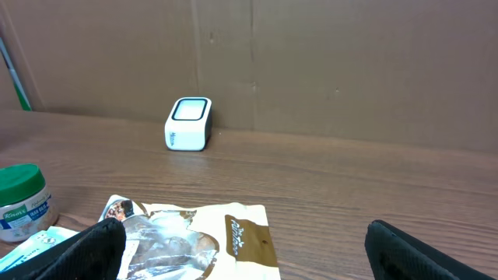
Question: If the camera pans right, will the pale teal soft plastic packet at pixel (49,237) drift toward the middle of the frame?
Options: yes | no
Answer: no

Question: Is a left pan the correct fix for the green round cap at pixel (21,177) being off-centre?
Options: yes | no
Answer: yes

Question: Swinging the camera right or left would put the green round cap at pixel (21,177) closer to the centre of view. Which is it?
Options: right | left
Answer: left

